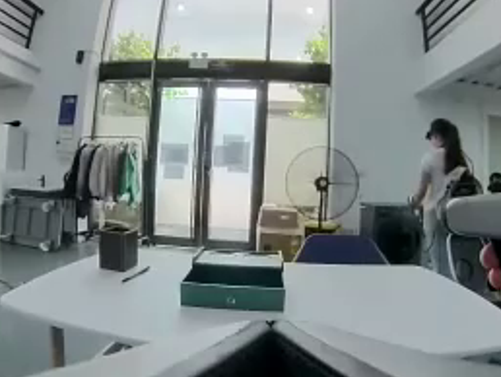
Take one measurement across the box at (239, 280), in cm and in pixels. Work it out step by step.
Actual size ≈ 26.3 cm
Endpoints: (185, 280), (282, 280)
Apparent size = 282 − 185 = 97 px
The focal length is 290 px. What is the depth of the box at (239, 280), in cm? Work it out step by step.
Distance = focal length × actual size / apparent size = 290 × 26.3 / 97 = 78.6 cm
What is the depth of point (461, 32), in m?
2.757
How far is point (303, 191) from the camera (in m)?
4.053
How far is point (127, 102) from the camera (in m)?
4.156
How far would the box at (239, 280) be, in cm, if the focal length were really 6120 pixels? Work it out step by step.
Distance = focal length × actual size / apparent size = 6120 × 26.3 / 97 = 1659.3 cm
